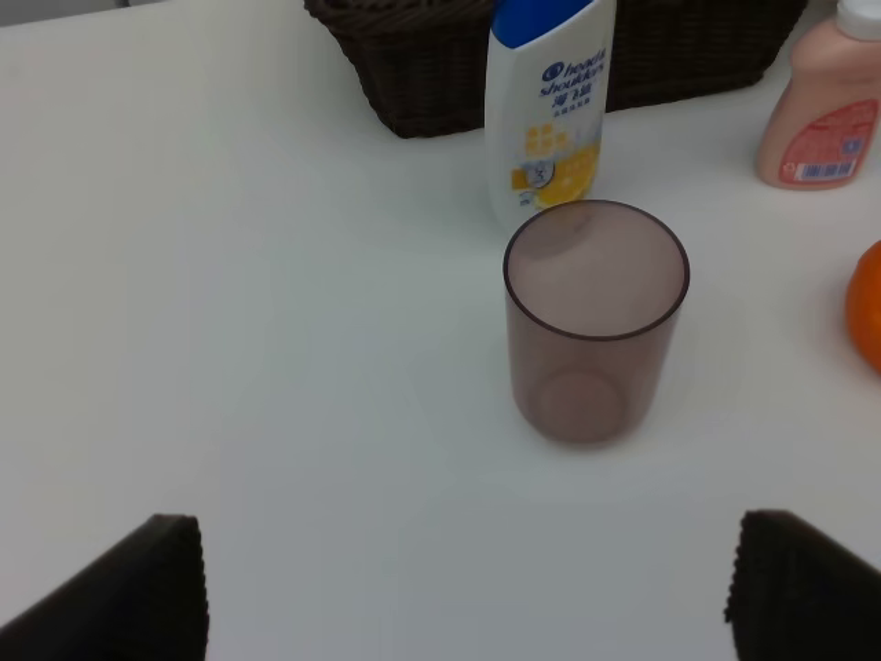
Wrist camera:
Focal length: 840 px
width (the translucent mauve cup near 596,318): 67 millimeters
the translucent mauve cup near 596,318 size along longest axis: 110 millimeters
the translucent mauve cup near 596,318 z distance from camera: 367 millimeters
